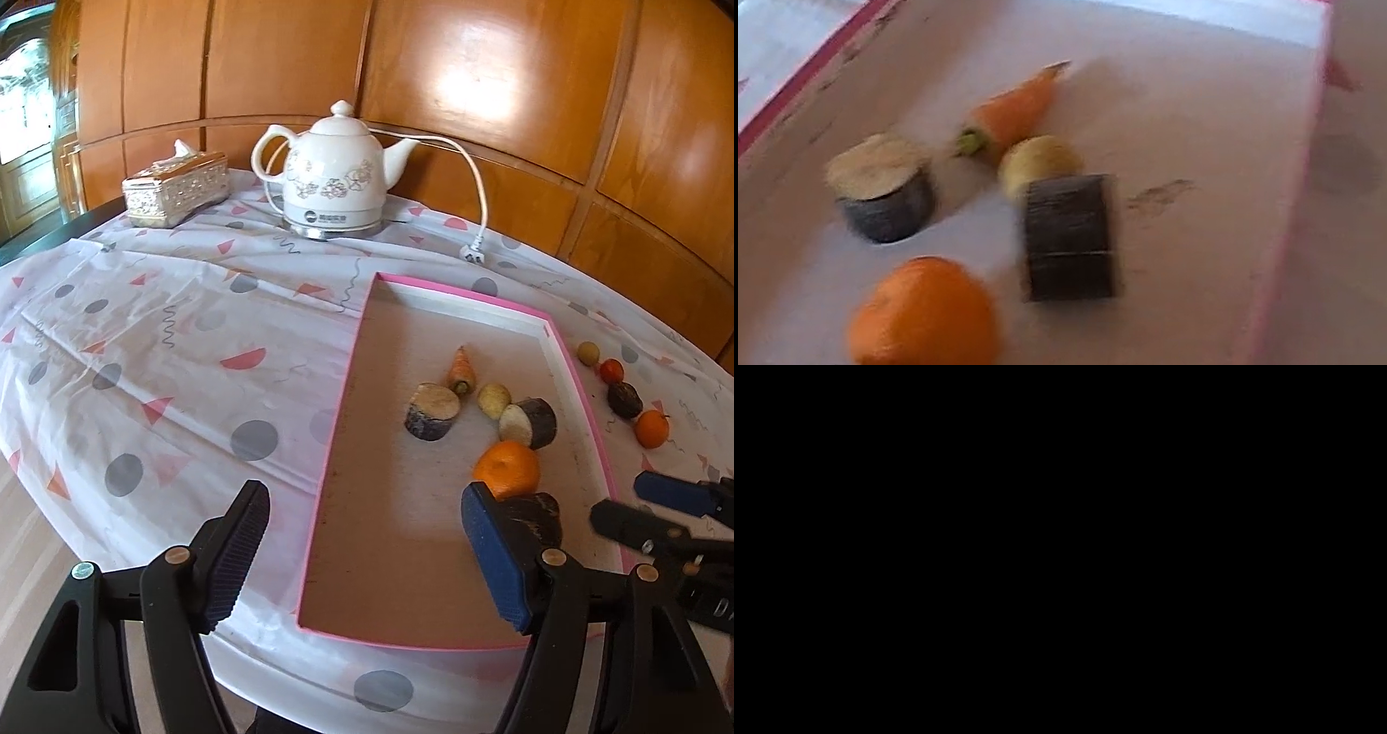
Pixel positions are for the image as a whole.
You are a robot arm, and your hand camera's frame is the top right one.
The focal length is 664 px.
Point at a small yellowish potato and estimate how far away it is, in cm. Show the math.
Location: (1038, 162)
Endpoints: (999, 183), (1070, 147)
Apparent span = √((1070 - 999)² + (183 - 147)²) = 80 px
Real span ≈ 2.6 cm
Distance from the camera = focal length · real span / apparent span = 664 · 2.6 / 80 = 21.6 cm
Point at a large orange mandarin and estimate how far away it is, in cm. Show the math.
Location: (922, 331)
Endpoints: (870, 295), (997, 361)
Apparent span = √((997 - 870)² + (361 - 295)²) = 143 px
Real span ≈ 3.8 cm
Distance from the camera = focal length · real span / apparent span = 664 · 3.8 / 143 = 17.6 cm
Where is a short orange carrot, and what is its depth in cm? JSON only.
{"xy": [1017, 106], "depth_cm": 23.0}
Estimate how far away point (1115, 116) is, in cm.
24.2
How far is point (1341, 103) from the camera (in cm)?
23.5
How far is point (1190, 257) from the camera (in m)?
0.201
